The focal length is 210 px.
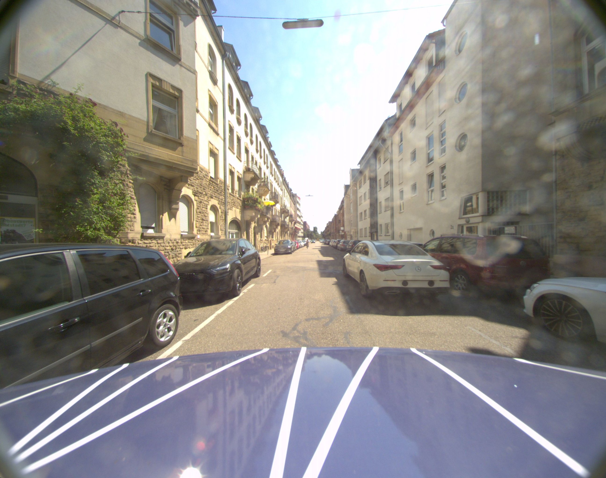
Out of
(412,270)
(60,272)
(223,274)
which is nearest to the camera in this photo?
(60,272)

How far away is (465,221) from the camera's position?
38.4 feet

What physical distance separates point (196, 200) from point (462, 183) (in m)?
15.0

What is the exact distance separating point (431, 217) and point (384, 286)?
43.0 feet

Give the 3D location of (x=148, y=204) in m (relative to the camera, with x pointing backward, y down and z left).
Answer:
(-8.84, -1.53, 6.49)

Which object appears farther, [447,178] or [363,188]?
[363,188]

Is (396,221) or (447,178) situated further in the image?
(396,221)

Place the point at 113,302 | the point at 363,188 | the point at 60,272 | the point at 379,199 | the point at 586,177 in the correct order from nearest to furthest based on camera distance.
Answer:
the point at 60,272, the point at 113,302, the point at 586,177, the point at 379,199, the point at 363,188

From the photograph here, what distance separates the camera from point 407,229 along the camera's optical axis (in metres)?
19.0

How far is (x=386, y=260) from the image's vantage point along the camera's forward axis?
16.0ft

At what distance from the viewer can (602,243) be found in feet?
20.4

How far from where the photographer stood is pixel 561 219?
723cm

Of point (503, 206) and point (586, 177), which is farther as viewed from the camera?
point (503, 206)

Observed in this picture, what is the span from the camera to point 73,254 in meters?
6.35

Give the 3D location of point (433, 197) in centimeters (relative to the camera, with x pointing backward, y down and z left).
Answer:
(-1553, -324, -940)

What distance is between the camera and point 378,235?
27.3 metres

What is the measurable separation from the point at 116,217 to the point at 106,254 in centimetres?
120

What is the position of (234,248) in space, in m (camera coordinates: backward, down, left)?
(-6.90, 0.23, 2.24)

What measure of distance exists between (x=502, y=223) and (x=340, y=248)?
704 inches

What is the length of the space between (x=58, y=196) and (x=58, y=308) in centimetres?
646

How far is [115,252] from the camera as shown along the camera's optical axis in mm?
6916

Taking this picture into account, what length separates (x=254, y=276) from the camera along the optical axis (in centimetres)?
853

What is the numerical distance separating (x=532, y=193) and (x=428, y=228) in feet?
18.8
